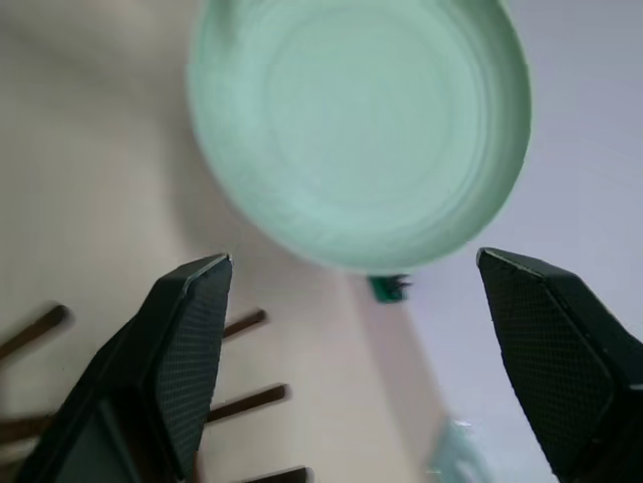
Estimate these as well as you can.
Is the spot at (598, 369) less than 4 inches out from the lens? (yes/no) yes
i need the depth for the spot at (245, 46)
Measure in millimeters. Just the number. 245
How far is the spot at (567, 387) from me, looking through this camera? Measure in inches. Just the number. 2.7
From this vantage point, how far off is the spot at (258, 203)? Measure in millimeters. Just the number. 245
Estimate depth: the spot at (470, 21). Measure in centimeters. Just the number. 25.2
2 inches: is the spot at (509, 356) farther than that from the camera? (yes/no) yes
